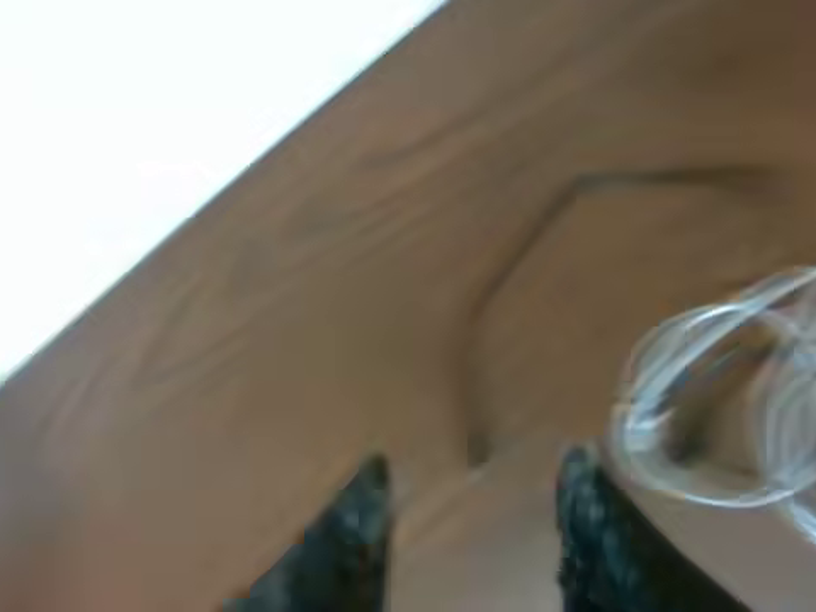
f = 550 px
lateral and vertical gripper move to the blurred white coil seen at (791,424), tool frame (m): 0.176 to the right and 0.111 down
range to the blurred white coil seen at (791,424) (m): 0.296
